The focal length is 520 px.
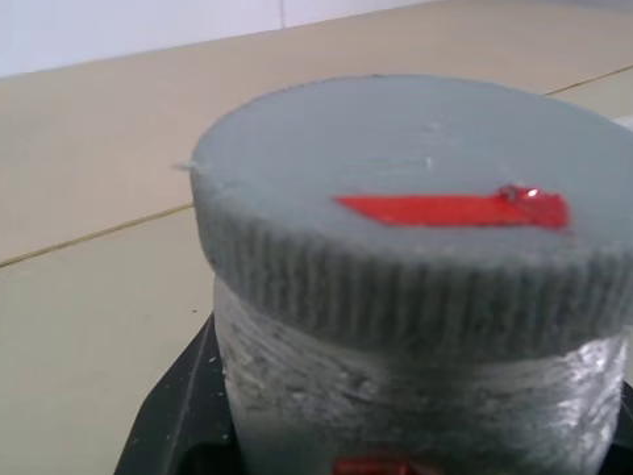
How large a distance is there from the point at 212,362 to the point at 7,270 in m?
0.204

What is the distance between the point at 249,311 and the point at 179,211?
0.226 m

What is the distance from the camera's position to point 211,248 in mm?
55

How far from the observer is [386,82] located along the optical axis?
0.235 ft

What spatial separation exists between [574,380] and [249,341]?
1.37 inches

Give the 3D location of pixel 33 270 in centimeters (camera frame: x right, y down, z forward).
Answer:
(-12.6, 1.5, 23.1)

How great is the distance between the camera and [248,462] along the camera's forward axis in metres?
0.060

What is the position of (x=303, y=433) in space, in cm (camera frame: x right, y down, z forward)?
(-0.1, 2.1, 5.4)

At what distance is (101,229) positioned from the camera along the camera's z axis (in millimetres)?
258

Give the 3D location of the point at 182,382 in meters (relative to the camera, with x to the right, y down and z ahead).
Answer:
(-0.018, 0.019, 0.069)

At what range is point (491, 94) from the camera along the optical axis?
0.233ft

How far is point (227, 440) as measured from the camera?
6.0cm

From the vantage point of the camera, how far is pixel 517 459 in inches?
2.13

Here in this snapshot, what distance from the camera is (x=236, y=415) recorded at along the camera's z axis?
60 mm

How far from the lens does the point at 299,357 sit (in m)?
0.053
